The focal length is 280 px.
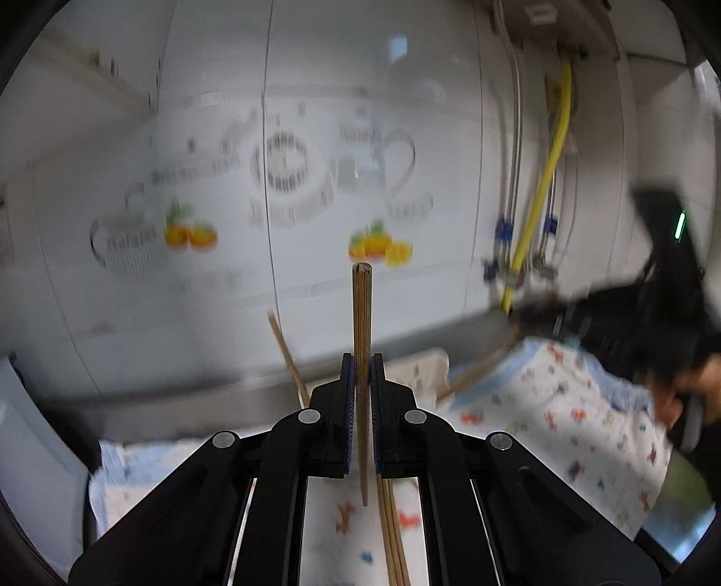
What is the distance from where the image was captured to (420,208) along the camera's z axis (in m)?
0.377

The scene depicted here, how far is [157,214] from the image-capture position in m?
0.236

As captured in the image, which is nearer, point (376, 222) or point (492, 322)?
point (376, 222)

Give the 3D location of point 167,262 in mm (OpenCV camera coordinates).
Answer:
(-226, -34, 262)

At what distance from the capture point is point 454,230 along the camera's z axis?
1.375 feet

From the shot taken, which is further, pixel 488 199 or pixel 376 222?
pixel 488 199

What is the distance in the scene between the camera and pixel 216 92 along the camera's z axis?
8.26 inches

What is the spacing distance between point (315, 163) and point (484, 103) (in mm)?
304

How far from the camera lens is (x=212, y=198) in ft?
0.854

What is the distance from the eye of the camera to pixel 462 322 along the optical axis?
0.495 metres

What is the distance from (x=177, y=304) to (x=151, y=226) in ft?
0.329

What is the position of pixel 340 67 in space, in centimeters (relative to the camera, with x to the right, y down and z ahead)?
(-2.7, -26.7, 25.2)

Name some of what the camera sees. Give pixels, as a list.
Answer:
- wooden chopstick [362, 315]

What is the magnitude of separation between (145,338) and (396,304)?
0.370m

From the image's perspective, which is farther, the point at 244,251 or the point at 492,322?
the point at 492,322

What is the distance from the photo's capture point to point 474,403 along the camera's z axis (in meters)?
0.444

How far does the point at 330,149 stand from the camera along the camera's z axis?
11.56 inches

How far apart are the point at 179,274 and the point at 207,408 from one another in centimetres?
19.2
